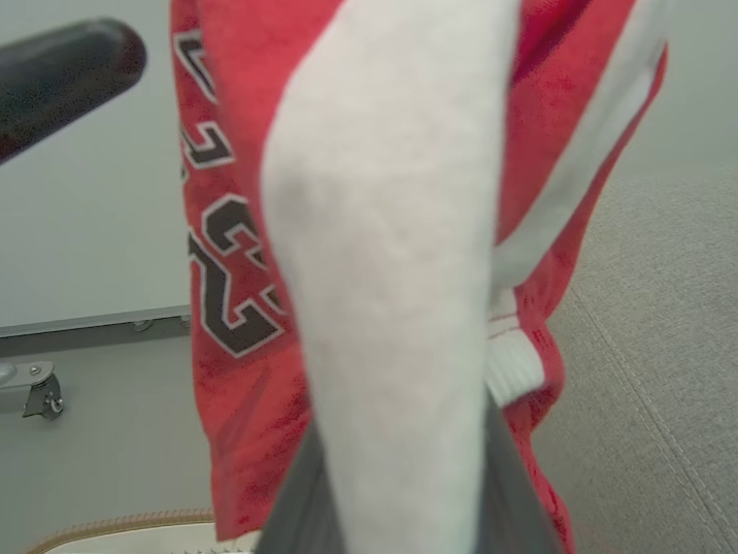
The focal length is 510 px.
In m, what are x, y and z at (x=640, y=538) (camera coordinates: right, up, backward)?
(0.140, -0.135, -0.260)

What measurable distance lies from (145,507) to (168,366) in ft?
0.819

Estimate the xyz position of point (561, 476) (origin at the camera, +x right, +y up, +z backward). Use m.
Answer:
(0.127, -0.131, -0.334)

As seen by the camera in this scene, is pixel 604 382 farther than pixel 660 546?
Yes

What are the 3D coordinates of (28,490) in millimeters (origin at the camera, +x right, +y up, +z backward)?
(-448, -281, -686)

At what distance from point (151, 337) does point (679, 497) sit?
2.800 ft

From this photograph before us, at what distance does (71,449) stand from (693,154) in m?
0.995

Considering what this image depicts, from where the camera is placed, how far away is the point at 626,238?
381 millimetres

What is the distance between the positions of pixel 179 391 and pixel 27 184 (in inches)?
14.53

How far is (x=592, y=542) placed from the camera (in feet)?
0.971

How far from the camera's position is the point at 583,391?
32.6 centimetres

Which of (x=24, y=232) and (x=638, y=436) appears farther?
(x=24, y=232)

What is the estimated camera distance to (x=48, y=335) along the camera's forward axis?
915 mm

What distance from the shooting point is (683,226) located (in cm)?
37.1

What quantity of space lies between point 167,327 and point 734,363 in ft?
2.845

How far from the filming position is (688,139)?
28.03 inches

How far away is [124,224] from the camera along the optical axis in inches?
29.87

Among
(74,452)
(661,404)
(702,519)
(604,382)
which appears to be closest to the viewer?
(702,519)

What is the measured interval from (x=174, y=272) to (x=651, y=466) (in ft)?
2.355

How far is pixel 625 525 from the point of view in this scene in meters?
0.270

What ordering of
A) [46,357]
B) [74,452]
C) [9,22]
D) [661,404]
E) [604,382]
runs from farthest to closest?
[46,357] → [74,452] → [9,22] → [604,382] → [661,404]

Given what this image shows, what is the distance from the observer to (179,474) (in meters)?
0.678

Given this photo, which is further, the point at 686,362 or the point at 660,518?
the point at 686,362
